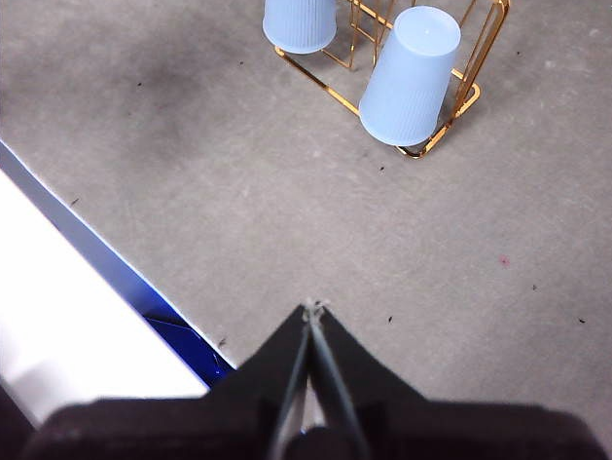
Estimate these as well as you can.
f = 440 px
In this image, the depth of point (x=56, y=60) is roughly 53 centimetres.
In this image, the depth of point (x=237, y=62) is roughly 53 centimetres.
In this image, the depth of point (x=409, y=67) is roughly 36 centimetres.
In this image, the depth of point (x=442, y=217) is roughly 46 centimetres.
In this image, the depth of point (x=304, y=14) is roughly 44 centimetres.
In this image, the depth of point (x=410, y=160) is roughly 49 centimetres.
